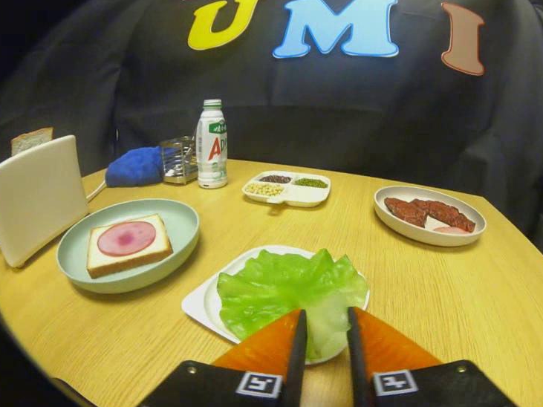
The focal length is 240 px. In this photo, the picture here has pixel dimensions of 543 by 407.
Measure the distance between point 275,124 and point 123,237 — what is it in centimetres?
56.3

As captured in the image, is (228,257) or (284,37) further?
(284,37)

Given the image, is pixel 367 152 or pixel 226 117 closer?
pixel 367 152

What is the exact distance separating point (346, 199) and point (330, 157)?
24.3 centimetres

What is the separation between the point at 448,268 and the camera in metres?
0.239

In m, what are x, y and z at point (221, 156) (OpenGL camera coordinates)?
(-0.111, 0.116, -0.512)

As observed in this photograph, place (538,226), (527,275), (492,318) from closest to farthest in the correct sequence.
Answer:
(492,318), (527,275), (538,226)

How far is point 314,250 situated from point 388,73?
1.942ft

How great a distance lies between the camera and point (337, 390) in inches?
4.57

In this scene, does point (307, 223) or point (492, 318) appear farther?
point (307, 223)

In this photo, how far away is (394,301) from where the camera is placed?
0.665 ft

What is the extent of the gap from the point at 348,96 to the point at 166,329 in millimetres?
689

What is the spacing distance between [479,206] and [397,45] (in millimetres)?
571

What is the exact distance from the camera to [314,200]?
1.358 ft

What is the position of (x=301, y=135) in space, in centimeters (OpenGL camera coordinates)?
(7.8, 22.5, -67.4)

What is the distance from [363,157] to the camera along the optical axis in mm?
622

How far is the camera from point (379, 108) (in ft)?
1.849

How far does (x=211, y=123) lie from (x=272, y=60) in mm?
392

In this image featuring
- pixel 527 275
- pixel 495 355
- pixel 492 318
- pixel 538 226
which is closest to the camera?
pixel 495 355

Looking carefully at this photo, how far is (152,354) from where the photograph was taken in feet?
0.476

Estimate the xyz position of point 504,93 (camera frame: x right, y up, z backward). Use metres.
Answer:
(0.658, 0.416, -0.395)

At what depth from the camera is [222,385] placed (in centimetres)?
6.2

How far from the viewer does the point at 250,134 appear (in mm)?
743
